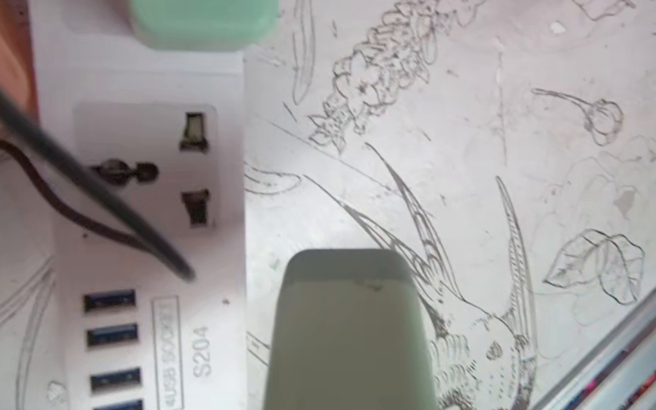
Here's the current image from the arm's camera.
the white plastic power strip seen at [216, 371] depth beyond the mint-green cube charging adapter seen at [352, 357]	79 millimeters.
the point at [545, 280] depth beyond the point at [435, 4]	48 millimeters.
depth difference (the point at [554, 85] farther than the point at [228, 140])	66 millimeters.
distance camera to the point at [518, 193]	211 millimeters.
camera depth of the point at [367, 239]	191 millimeters.
